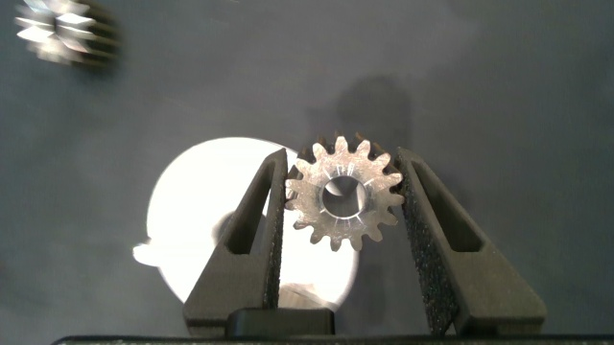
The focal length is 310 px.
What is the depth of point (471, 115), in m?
0.175
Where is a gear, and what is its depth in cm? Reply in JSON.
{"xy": [322, 214], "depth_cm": 11.1}
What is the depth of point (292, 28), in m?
0.184
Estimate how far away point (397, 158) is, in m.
0.115
